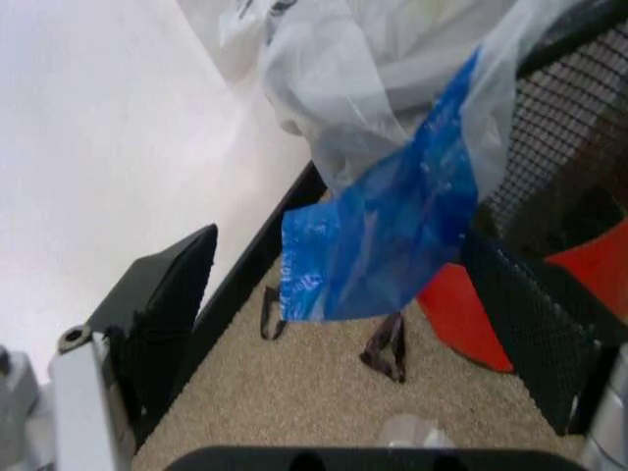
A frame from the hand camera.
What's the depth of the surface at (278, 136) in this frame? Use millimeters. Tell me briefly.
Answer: 461 mm, roughly.
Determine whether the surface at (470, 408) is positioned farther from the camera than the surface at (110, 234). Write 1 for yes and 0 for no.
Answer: 0
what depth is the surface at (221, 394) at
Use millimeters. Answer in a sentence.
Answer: The depth is 454 mm.
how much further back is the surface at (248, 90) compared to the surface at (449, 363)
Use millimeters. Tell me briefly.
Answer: Around 101 mm deeper.
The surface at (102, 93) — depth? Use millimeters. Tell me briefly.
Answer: 338 mm.
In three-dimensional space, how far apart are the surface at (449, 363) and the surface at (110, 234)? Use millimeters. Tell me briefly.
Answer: Just about 401 mm.
